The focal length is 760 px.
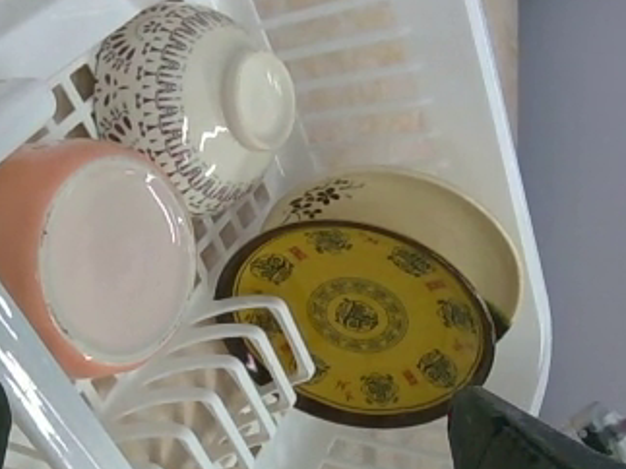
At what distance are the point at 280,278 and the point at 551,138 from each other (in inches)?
23.39

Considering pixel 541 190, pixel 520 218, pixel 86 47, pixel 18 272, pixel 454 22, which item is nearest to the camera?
pixel 18 272

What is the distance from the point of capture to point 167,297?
0.27 meters

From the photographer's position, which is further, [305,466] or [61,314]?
[305,466]

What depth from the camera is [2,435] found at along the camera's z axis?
0.459ft

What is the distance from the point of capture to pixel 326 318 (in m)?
0.42

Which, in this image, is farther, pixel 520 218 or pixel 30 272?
pixel 520 218

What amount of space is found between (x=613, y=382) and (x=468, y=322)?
0.57m

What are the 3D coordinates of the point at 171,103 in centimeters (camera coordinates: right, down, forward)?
(-6.6, -6.0, 35.1)

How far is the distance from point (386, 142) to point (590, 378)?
1.868 feet

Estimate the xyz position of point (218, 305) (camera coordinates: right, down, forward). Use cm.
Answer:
(-5.2, 3.9, 41.2)

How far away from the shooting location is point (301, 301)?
42.1 centimetres

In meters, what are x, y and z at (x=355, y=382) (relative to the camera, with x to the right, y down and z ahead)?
(0.025, 0.088, 0.448)

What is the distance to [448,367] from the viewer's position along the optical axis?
0.42m

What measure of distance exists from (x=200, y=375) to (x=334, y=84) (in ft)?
0.59

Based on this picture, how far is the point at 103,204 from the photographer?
24.8 cm

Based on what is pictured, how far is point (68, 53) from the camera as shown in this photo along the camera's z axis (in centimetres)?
31.3

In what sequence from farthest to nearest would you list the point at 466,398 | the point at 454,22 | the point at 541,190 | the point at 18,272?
the point at 541,190 → the point at 454,22 → the point at 18,272 → the point at 466,398

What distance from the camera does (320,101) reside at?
451 mm

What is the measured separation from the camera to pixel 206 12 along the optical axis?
0.38 meters

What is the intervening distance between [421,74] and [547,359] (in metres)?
0.20

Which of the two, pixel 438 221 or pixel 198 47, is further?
pixel 438 221

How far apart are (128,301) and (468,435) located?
0.489ft
